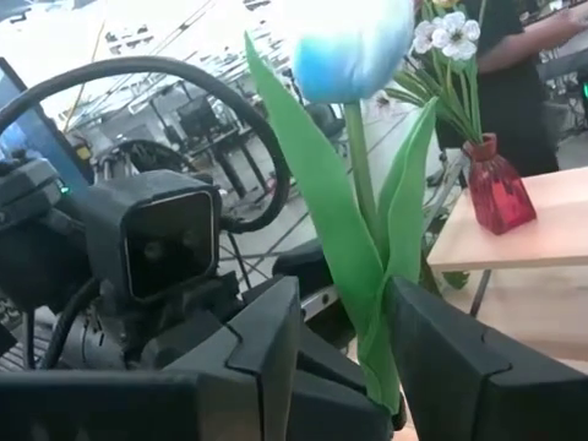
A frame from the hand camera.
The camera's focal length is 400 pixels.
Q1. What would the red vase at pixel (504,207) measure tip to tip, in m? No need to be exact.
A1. 0.11 m

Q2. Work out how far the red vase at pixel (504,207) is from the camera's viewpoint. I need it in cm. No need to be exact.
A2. 46 cm

